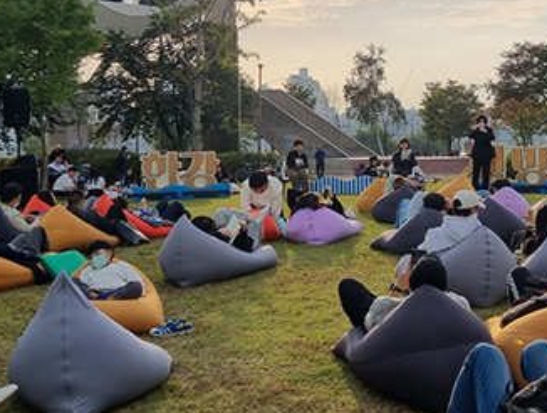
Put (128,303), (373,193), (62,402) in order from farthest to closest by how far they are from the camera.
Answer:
(373,193)
(128,303)
(62,402)

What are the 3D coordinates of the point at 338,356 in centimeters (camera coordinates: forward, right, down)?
(592, 47, 106)

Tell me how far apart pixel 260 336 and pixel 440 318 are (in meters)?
2.24

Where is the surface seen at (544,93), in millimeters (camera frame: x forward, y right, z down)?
(36256, 12553, -5212)

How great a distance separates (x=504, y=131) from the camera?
125ft

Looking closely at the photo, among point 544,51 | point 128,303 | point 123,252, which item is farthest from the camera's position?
point 544,51

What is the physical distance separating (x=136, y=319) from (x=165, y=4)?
23.9m

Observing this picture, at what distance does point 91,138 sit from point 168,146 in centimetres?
438

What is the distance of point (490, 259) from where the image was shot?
23.6 ft

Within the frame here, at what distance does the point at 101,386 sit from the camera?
203 inches

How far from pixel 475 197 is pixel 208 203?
8.84 m

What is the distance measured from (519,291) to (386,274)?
3.03 metres

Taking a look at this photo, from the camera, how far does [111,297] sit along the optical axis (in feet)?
22.6

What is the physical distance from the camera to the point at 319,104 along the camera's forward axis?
2068 inches

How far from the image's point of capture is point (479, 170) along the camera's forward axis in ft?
53.2

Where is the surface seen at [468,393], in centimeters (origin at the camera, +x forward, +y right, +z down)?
(370, 89, 85)

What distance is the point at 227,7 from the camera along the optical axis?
97.3 ft

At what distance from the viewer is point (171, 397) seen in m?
5.42

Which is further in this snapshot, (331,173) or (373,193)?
(331,173)

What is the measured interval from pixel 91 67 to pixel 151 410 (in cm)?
2954

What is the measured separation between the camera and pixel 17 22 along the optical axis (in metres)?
22.9

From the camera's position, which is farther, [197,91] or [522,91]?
[522,91]
